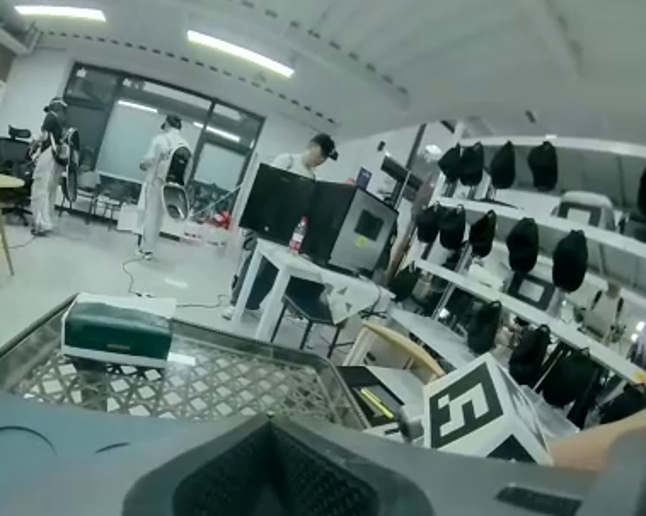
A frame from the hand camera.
Query: Estimate depth: the small green box @ (118, 332). Reply in plain English.
Result: Approximately 27 centimeters.
Query: When you look at this photo, can you tell me which of the two, the spot at pixel (82, 225) or the spot at pixel (282, 409), is positioned farther away from the camera that took it? Reply in plain English.
Result: I'd go with the spot at pixel (82, 225).
Query: Tell me the distance from the viewpoint to the spot at pixel (142, 305). Reply in plain English.
Result: Somewhere near 33 centimeters.
Query: From the camera's point of view, is the spot at pixel (276, 283) more than 69 centimeters away?
Result: Yes
Query: Along the viewing direction, how far away is the spot at pixel (432, 264)? Reply in plain English.
Result: Looks like 160 centimeters.
Query: What's the spatial distance between the spot at pixel (282, 409) and the small green box @ (118, 332)? Reply in plain English.
Result: They're about 30 centimeters apart.
Query: I'd like the distance from the camera to the spot at pixel (82, 177). Reply in plain English.
Result: That's 295 centimeters.
